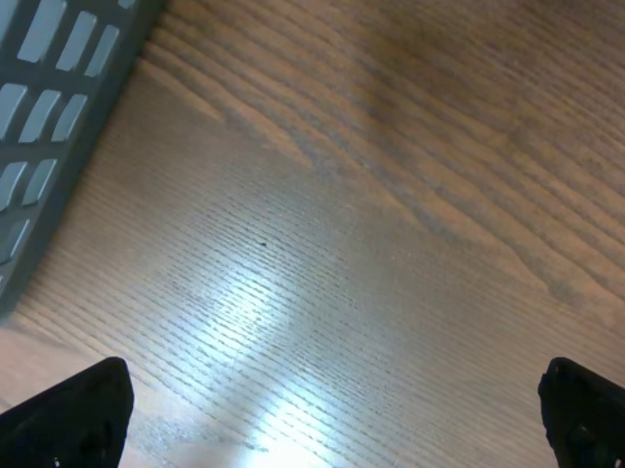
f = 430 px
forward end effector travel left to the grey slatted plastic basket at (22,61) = 10 centimeters
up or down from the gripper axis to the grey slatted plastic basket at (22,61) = up
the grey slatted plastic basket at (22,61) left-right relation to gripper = left
